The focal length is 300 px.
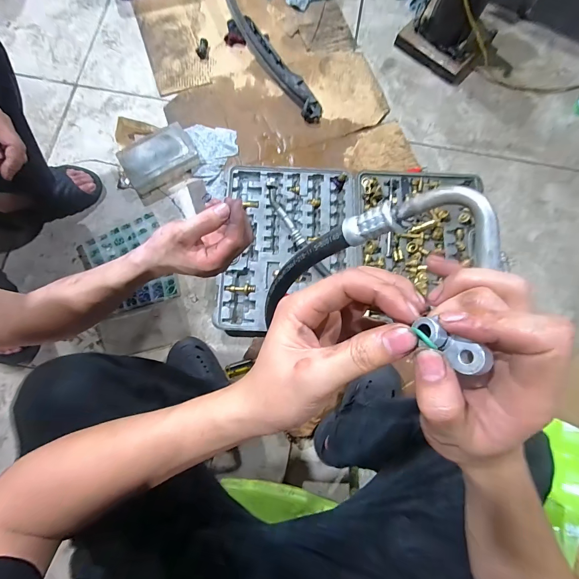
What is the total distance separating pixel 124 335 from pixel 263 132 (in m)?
0.69

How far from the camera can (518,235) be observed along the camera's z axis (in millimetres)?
862

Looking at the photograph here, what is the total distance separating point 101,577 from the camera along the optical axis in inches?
11.97

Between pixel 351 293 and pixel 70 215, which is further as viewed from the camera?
pixel 70 215

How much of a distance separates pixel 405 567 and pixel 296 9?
4.721ft

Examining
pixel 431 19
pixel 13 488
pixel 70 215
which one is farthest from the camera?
pixel 431 19

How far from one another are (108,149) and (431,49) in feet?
3.40

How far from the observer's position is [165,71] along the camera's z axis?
3.119 feet

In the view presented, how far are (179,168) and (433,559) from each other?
92.8cm

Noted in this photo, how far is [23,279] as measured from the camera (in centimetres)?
77.9

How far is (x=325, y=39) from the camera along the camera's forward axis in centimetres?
100.3

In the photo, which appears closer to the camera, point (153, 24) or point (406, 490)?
point (406, 490)

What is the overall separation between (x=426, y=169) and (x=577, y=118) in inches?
21.31

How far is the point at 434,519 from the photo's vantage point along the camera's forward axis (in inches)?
11.74

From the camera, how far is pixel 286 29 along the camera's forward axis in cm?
101.1

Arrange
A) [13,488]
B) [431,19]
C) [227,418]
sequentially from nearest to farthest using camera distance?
1. [227,418]
2. [13,488]
3. [431,19]

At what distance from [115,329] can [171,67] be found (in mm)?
821

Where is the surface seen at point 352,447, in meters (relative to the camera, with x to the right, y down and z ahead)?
(0.115, 0.290, 0.556)

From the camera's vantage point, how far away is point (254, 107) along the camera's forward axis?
914 millimetres

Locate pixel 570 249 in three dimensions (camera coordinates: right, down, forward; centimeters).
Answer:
(78.1, -11.2, 84.3)

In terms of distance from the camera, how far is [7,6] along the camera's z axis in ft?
3.29

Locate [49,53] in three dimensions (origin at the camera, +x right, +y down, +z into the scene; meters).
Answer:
(-0.759, -0.746, 0.959)

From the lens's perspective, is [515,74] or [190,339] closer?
[190,339]
